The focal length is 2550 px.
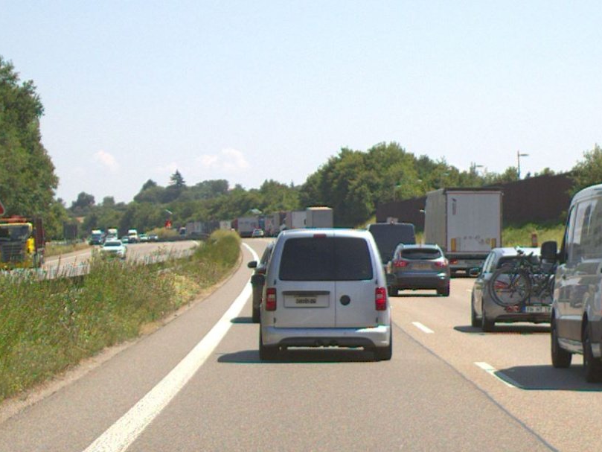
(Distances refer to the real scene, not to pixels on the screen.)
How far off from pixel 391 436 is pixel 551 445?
1.32 metres

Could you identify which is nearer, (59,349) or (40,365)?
(40,365)

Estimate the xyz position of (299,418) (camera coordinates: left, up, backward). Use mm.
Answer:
(14, -1711, -22875)

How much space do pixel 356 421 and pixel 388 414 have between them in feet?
3.74

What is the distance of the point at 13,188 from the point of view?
30181mm

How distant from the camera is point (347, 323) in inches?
1291

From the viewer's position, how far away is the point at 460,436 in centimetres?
2042

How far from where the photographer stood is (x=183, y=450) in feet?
62.9

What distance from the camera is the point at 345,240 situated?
1291 inches

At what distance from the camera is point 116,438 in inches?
790

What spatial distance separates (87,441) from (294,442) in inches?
64.0

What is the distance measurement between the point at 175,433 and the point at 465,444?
259 cm

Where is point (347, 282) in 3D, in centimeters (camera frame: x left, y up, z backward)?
(-59, -72, -3274)

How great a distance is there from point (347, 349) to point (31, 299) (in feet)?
15.9

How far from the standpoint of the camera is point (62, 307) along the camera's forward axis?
3206 centimetres

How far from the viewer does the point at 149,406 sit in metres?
24.2

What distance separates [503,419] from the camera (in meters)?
22.7

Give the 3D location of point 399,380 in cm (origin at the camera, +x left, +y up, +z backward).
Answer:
(-112, -174, -2880)

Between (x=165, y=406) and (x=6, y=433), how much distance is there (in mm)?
2910
